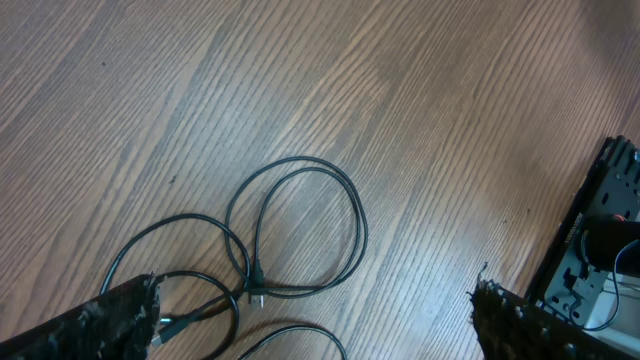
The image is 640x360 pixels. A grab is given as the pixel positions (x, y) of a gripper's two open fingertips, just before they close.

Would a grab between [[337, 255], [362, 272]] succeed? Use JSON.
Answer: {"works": true}

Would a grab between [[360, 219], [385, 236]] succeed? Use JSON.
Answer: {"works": false, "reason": "slips"}

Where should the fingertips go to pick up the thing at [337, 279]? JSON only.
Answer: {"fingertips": [[340, 252], [363, 268]]}

